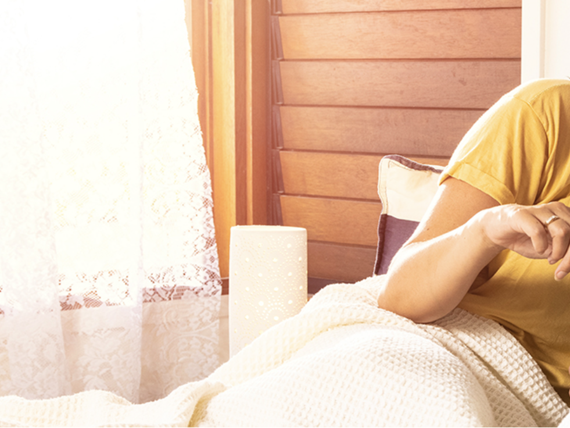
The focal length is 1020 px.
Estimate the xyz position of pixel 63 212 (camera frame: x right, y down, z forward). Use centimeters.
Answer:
(-50, 0, 250)

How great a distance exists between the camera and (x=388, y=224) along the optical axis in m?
1.79

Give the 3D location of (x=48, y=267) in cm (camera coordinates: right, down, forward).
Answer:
(-51, 12, 244)

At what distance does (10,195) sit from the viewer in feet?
7.79

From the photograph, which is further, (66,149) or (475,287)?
(66,149)

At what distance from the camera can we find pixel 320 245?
111 inches

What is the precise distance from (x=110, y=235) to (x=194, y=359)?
15.5 inches

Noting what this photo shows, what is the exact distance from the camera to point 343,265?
2762 mm

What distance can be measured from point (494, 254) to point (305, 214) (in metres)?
1.69

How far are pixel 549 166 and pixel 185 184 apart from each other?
1419mm

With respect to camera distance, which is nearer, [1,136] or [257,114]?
[1,136]

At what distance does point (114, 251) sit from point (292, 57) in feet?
2.29

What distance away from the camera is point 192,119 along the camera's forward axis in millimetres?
2626

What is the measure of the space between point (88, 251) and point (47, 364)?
0.28 metres

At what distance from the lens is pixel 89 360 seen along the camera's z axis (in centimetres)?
252

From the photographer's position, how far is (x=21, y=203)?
7.82ft

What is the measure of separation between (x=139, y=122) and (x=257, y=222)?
0.51 m

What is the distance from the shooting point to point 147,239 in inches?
103

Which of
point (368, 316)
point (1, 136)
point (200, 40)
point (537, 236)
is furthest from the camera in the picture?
point (200, 40)

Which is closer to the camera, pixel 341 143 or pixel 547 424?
pixel 547 424

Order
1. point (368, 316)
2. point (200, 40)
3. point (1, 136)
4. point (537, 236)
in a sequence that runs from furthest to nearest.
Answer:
point (200, 40) → point (1, 136) → point (368, 316) → point (537, 236)

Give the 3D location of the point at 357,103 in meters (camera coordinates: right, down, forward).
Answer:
(0.19, -0.29, 2.68)

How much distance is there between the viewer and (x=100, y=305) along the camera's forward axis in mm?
2561
